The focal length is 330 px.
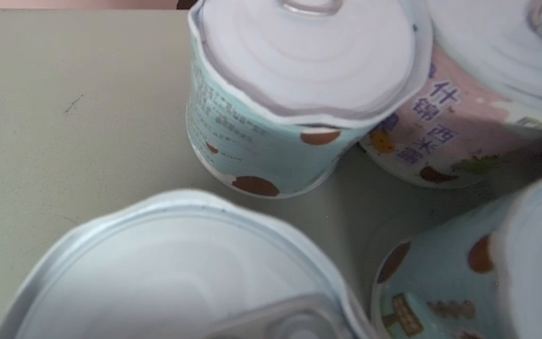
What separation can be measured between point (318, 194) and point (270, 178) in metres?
0.032

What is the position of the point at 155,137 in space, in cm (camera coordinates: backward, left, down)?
(-14.5, 5.3, -1.4)

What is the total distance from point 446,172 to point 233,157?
8.6 cm

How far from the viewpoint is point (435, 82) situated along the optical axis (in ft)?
0.412

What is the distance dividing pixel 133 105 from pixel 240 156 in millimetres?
63

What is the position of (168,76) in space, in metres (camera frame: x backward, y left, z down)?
(-0.158, 0.051, -0.044)

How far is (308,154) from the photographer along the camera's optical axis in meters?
0.111

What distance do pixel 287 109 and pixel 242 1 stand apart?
39 mm

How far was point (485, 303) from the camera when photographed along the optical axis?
94 mm

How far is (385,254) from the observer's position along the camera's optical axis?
0.503 feet

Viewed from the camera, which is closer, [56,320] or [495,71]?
[56,320]

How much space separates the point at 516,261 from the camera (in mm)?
94

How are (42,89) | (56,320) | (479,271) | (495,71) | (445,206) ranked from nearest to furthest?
(56,320) < (479,271) < (495,71) < (42,89) < (445,206)

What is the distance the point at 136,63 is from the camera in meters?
0.156

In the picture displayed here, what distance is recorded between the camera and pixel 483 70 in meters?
0.117

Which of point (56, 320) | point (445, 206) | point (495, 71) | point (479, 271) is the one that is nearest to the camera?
point (56, 320)

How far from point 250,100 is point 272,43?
2.1 centimetres

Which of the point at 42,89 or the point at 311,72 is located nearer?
the point at 311,72

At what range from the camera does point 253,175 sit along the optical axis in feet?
0.439

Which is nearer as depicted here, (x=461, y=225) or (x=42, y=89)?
(x=461, y=225)

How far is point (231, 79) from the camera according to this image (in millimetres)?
95

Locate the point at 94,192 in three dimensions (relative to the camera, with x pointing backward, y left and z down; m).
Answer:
(-0.130, 0.075, 0.009)

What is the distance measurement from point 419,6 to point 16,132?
0.540 feet
